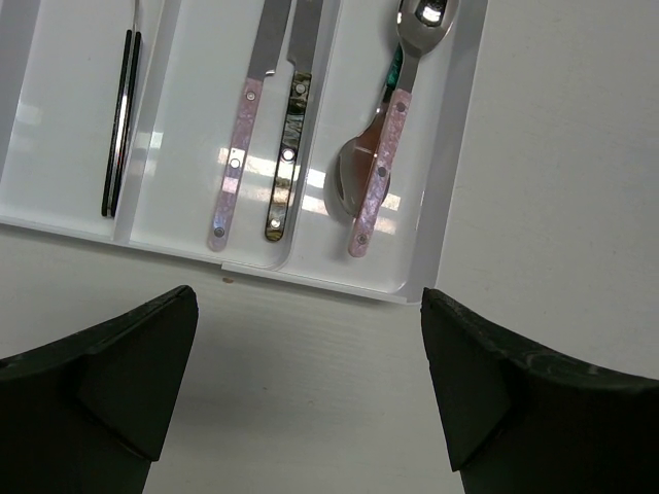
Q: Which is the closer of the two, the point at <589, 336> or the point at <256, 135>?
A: The point at <256, 135>.
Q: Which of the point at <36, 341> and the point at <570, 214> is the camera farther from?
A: The point at <570, 214>.
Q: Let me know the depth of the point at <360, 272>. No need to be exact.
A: 11 in.
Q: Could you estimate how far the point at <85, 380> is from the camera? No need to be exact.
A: 3 in.
